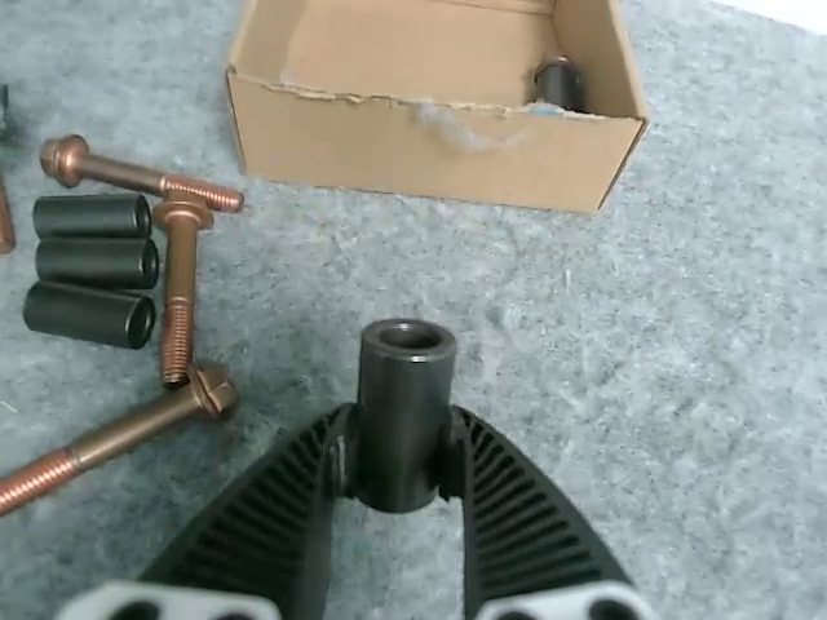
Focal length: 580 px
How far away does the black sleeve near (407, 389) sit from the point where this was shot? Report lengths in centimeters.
I'd say 11.5cm.
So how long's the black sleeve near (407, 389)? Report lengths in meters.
Roughly 0.042m.
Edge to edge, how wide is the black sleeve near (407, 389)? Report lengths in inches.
0.7in wide.
